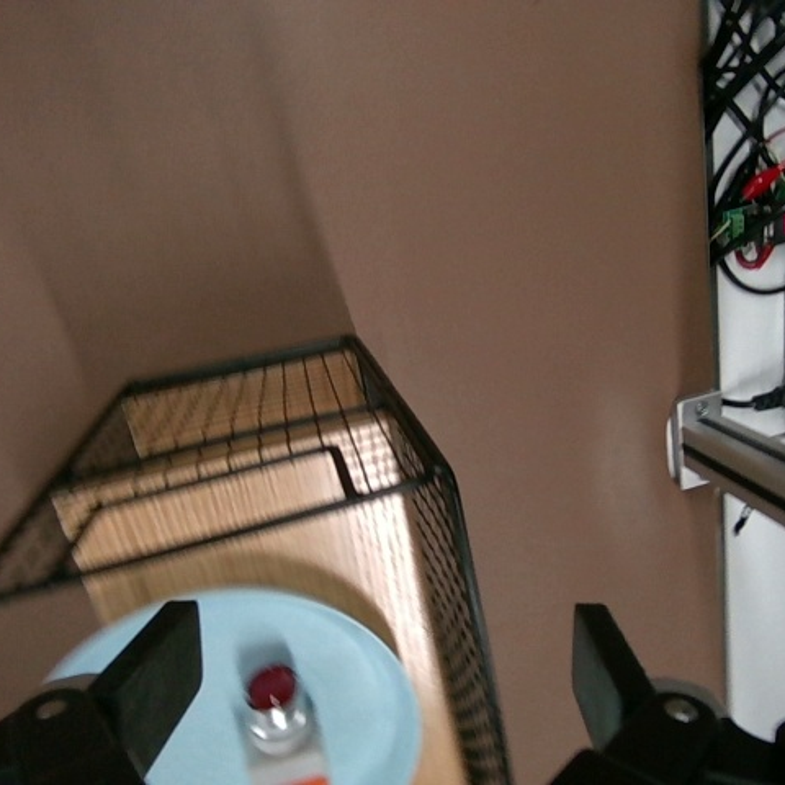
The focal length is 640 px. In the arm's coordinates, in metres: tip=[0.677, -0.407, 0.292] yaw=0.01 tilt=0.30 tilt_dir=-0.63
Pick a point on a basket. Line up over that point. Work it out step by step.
Basket: pixel (282, 470)
Spot straight below the gripper: (342, 492)
Offset right in the image ~ -0.023 m
Offset up in the image ~ 0.011 m
Image right, in the arm's axes = (cos(yaw), sin(yaw)) = (cos(0.01), sin(0.01)) = (1.000, 0.010)
Image up, in the arm's axes = (-sin(yaw), cos(yaw)) = (-0.010, 1.000)
Move = offset right * image right + offset up * image up = -0.023 * (1.000, 0.010) + 0.011 * (-0.010, 1.000) = (-0.023, 0.011) m
New position = tip + move = (0.677, -0.407) + (-0.023, 0.011) = (0.654, -0.396) m
Length of the move = sqrt((-0.023)**2 + 0.011**2) = 0.025 m
Already lined up (within 0.02 m)? 0.025 >= 0.02, so no
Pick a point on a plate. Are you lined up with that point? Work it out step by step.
Plate: pixel (358, 686)
Spot straight below the gripper: (342, 492)
Offset right in the image ~ 0.006 m
Offset up in the image ~ -0.123 m
Image right, in the arm's axes = (cos(yaw), sin(yaw)) = (cos(0.01), sin(0.01)) = (1.000, 0.010)
Image up, in the arm's axes = (-sin(yaw), cos(yaw)) = (-0.010, 1.000)
Move = offset right * image right + offset up * image up = 0.006 * (1.000, 0.010) + (-0.123) * (-0.010, 1.000) = (0.007, -0.123) m
New position = tip + move = (0.677, -0.407) + (0.007, -0.123) = (0.684, -0.530) m
Length of the move = sqrt(0.007**2 + (-0.123)**2) = 0.123 m
Lined up (within 0.02 m)? 0.123 >= 0.02, so no
